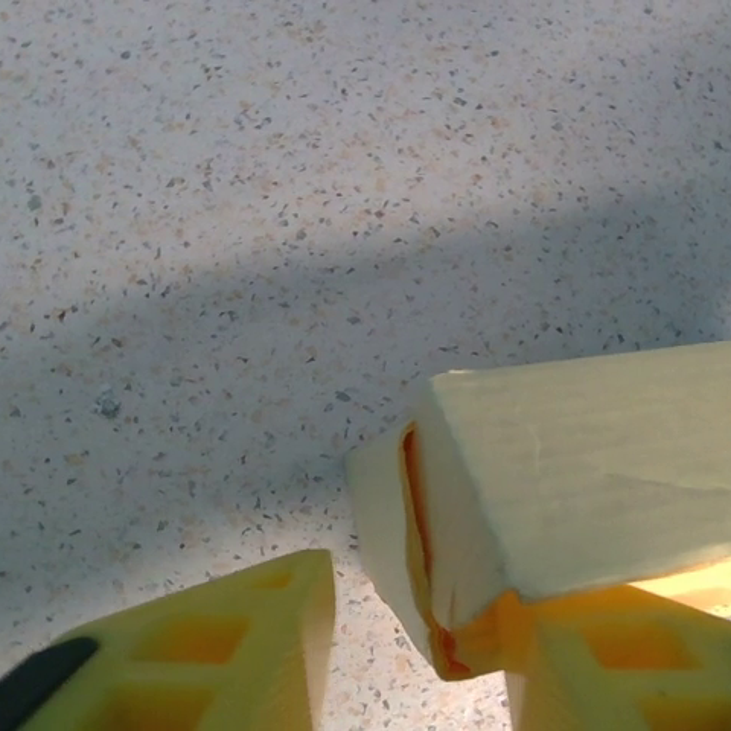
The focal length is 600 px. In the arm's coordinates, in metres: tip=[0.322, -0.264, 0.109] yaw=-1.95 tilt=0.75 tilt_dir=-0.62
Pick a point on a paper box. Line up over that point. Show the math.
Paper box: pixel (654, 457)
Where the gripper would land: (406, 576)
Offset right in the image: about 0.034 m
Offset up in the image: about 0.019 m
Image right, in the arm's axes = (cos(yaw), sin(yaw)) = (cos(-1.95), sin(-1.95)) = (-0.370, -0.929)
Image up, in the arm's axes = (-sin(yaw), cos(yaw)) = (0.929, -0.370)
Move = offset right * image right + offset up * image up = 0.034 * (-0.370, -0.929) + 0.019 * (0.929, -0.370) = (0.005, -0.039) m
New position = tip + move = (0.322, -0.264) + (0.005, -0.039) = (0.327, -0.303) m
Distance to move = sqrt(0.005^2 + (-0.039)^2) = 0.039 m
Lined up already (within 0.02 m)? 0.039 >= 0.02, so no
